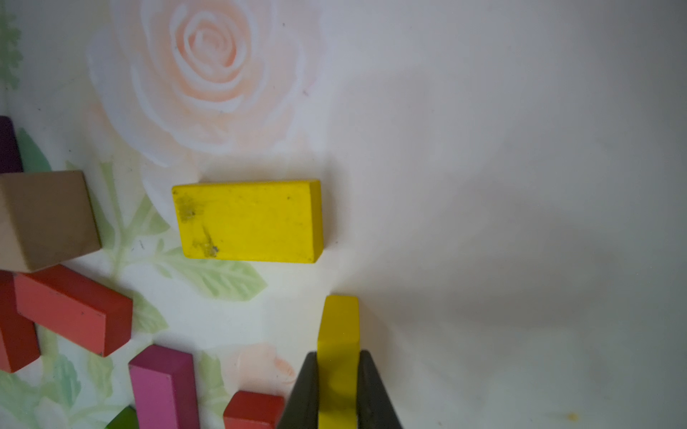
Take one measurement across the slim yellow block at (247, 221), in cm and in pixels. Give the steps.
Real span ≈ 3.1 cm
Endpoints: (246, 182), (249, 260)
Span in pixels = √((249 − 246)² + (260 − 182)²) = 78 px
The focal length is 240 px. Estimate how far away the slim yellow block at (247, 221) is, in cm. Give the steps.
Depth = focal length × real span ÷ span in pixels = 240 × 3.1 ÷ 78 = 9.5 cm
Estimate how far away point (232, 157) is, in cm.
11.2
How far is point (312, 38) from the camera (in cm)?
9.4
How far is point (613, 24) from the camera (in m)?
0.077
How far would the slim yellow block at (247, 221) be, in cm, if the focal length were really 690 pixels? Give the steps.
Depth = focal length × real span ÷ span in pixels = 690 × 3.1 ÷ 78 = 27.4 cm
